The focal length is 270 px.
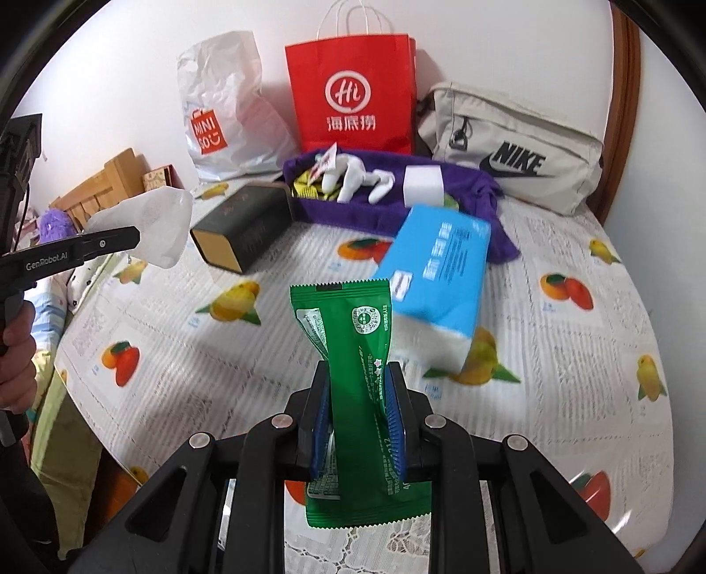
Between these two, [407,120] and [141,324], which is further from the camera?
[407,120]

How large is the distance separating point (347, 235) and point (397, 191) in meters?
0.135

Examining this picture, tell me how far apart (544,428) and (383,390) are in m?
0.167

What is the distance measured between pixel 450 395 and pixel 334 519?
14.6 cm

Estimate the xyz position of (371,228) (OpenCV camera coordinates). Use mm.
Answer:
(16, -90, 335)

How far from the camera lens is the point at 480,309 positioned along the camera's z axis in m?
0.254

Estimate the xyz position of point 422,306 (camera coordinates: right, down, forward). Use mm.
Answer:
(45, 4, 188)

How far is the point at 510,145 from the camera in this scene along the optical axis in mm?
346

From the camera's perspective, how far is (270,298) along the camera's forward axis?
279 mm

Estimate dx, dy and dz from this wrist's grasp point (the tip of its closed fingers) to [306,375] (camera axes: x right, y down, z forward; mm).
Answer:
(-45, 26, 89)

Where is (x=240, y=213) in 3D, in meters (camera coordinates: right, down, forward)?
(-0.138, -0.101, 0.285)

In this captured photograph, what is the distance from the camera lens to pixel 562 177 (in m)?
0.337

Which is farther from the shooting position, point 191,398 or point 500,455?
point 191,398

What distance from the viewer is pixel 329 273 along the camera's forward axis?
29.8cm

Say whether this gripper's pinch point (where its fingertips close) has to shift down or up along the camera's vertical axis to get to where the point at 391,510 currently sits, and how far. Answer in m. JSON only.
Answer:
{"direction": "down", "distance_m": 0.043}

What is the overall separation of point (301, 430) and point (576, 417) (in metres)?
0.238

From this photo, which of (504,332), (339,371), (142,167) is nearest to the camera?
(339,371)

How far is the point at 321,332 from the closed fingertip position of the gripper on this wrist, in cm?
2.9

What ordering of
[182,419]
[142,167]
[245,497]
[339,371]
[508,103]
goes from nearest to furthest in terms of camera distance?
[245,497]
[339,371]
[182,419]
[508,103]
[142,167]

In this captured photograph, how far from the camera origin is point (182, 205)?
184mm

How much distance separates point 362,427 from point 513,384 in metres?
0.163

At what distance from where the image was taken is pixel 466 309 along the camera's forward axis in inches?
7.28

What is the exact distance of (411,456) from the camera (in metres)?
0.064

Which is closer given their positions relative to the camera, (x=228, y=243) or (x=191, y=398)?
(x=191, y=398)

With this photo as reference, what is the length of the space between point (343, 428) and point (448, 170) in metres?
0.453

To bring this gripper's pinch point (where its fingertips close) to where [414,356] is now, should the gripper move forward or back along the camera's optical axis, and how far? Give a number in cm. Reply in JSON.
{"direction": "forward", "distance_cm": 8.6}

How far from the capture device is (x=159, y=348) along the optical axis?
0.787 ft
